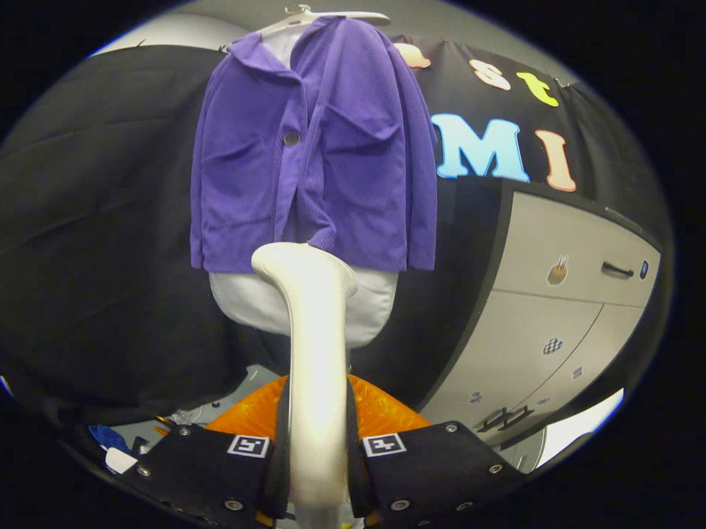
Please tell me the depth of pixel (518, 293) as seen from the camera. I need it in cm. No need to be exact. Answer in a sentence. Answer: Measured from the camera, pixel (518, 293) is 28 cm away.
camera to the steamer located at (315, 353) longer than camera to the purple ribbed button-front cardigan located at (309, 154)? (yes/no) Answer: No.
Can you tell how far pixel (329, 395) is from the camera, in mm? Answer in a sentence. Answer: Along the camera's viewing axis, pixel (329, 395) is 98 mm out.
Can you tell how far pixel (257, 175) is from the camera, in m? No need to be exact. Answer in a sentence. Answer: Pixel (257, 175) has a depth from the camera of 0.30 m.
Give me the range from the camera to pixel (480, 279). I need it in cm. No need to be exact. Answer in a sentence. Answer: Pixel (480, 279) sits 31 cm from the camera.
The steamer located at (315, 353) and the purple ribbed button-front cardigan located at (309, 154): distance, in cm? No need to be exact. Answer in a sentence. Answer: The real-world distance between the steamer located at (315, 353) and the purple ribbed button-front cardigan located at (309, 154) is approximately 25 cm.
